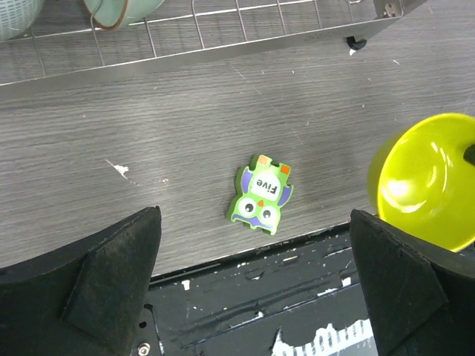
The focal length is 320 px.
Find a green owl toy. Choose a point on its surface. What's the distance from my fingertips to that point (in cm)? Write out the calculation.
Where the fingertips would meet: pixel (254, 218), depth ≈ 14.9 cm
Green owl toy: pixel (263, 188), depth ≈ 30.5 cm
Ahead = object depth - fingertip depth = 30.5 - 14.9 = 15.6 cm
Right of the fingertips ≈ 0.6 cm
Down from the fingertips ≈ -1.0 cm
Total distance = sqrt(ahead^2 + right^2 + down^2) = sqrt(15.6^2 + 0.6^2 + (-1.0)^2) = 15.6 cm
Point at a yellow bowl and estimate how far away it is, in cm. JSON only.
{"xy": [436, 196], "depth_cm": 28.3}
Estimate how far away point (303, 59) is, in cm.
34.3
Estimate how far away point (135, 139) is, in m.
0.282
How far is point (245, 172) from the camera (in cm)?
29.9
